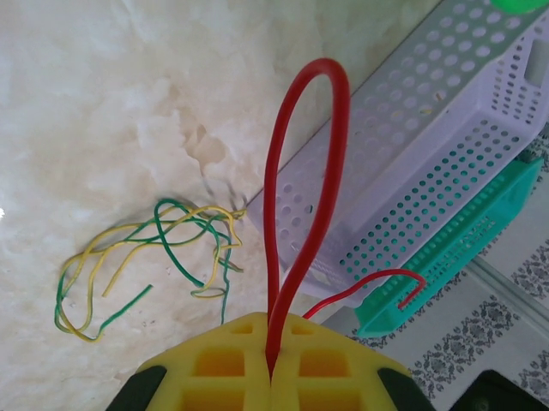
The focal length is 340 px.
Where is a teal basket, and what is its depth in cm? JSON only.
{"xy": [466, 246], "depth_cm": 65.5}
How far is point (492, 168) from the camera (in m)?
0.445
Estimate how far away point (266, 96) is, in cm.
24.9
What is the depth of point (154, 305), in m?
0.336
